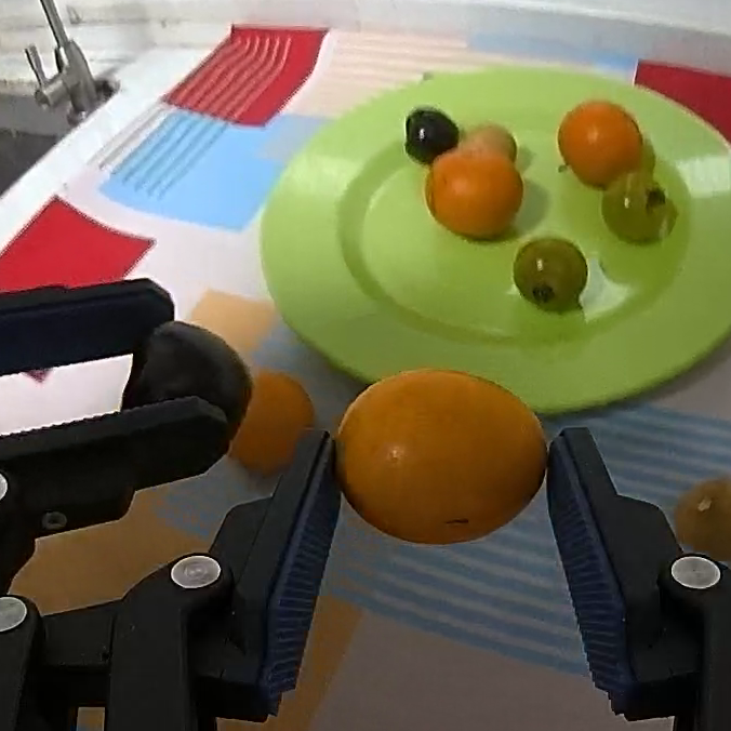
how wide the green fruit near [550, 271] is in m? Answer in a sentence.
=> It's about 0.027m across.
Please give distance of the tap near [69, 87] from the dark fruit near [430, 135]. I need it in m. Answer in a sentence.
=> They're about 0.320m apart.
closest to cam between the dark fruit near [430, 135] and the tap near [69, 87]? Answer in a sentence.
=> The dark fruit is the nearer one.
How far apart, point to point, are the green fruit near [550, 271] and the green plate near [382, 291] in m? Tell me briefly.
=> Close to 0.070m.
If I'm looking through this camera, how far away is the green fruit near [550, 271] in m? Tell me briefly.
=> Roughly 0.239m from the viewpoint.
